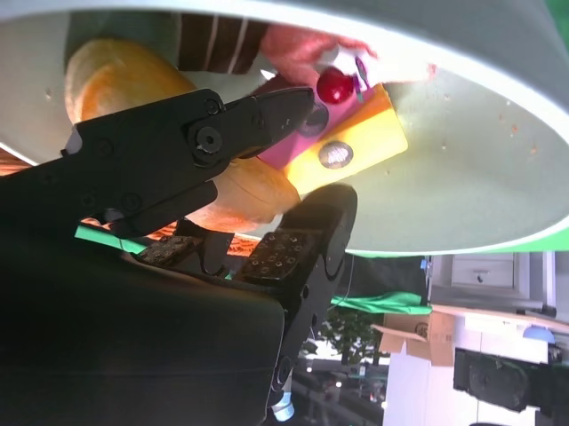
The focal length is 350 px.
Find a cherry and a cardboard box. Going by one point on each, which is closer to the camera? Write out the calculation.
Cherry: at (334, 86), depth ≈ 12.5 cm
Cardboard box: at (428, 335), depth ≈ 208.7 cm
Compare the depths: 12.5 < 208.7
Answer: cherry
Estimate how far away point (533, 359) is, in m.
1.85
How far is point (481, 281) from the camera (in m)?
1.93
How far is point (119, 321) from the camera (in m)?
0.05
